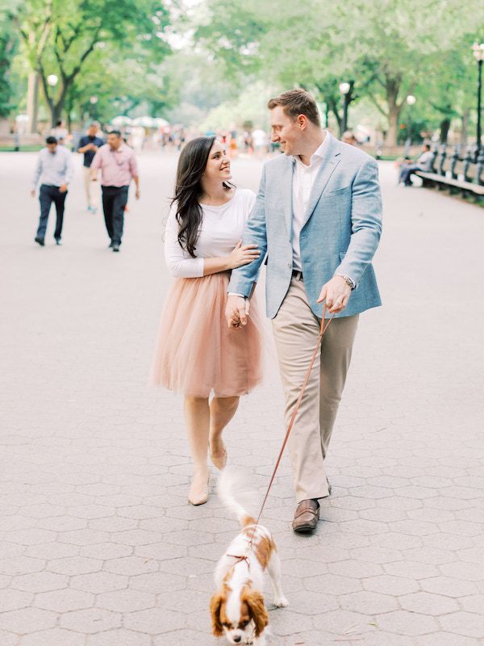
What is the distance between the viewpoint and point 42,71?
55125mm

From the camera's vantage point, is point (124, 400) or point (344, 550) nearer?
point (344, 550)

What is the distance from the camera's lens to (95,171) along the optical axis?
1554 cm

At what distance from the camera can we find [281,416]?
6543 mm

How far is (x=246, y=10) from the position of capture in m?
57.2

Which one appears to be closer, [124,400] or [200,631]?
[200,631]

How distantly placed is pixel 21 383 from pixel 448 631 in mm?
4423

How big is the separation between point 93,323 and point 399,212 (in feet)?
45.2

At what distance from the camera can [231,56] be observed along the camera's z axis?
61.3m

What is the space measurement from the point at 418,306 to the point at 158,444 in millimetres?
5409

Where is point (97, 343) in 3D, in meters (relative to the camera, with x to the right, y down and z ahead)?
(-1.29, 0.18, 8.62)

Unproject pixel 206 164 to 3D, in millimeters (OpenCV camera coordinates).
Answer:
(-174, -786, 4805)

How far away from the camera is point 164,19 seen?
56.6m

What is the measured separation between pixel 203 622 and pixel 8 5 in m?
34.6

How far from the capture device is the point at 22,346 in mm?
8445

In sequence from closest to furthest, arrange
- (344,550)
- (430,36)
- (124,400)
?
1. (344,550)
2. (124,400)
3. (430,36)

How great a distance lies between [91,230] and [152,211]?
3894 millimetres

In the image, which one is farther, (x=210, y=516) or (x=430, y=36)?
(x=430, y=36)

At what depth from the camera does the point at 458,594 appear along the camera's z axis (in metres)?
3.91

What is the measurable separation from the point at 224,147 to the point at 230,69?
193 feet

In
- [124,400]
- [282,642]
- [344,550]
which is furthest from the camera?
[124,400]

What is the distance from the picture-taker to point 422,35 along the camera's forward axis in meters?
48.1

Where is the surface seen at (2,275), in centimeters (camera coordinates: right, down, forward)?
(-303, -60, 1225)
